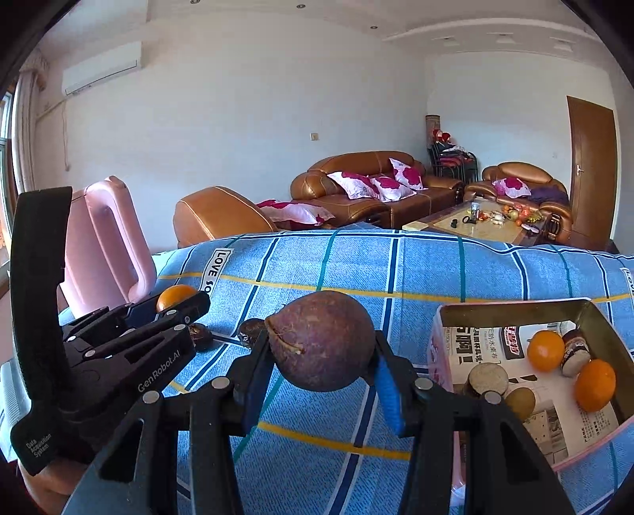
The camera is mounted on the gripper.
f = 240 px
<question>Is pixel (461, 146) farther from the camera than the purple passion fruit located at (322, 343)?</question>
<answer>yes</answer>
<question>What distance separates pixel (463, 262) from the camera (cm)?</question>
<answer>23.4 centimetres.</answer>
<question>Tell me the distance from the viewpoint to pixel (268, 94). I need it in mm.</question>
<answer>Depth: 1933 millimetres.</answer>
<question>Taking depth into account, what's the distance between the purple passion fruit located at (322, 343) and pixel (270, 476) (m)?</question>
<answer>roughly 0.114 metres</answer>
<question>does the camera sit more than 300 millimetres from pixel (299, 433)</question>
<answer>no</answer>
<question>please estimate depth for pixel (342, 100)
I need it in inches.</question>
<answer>95.4 inches, roughly.</answer>
